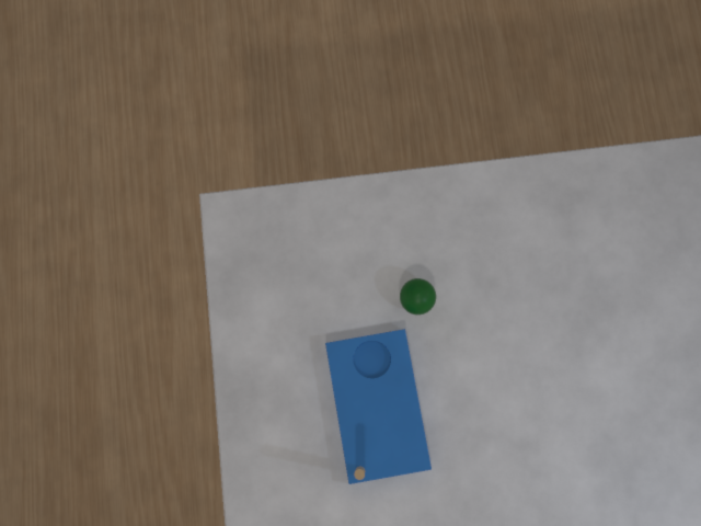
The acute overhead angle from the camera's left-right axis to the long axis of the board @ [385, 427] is 80°.
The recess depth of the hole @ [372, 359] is 0.7 centimeters.
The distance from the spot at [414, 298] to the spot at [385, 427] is 13.9 centimeters.
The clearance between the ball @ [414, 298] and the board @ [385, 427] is 1.8 centimeters.
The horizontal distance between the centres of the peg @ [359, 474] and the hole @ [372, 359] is 11.7 centimeters.
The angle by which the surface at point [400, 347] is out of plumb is 90°.
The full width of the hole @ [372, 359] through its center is 4.1 centimeters.
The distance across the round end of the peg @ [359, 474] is 1.0 centimeters.
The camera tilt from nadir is 12°.
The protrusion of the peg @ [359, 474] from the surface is 6.5 centimeters.
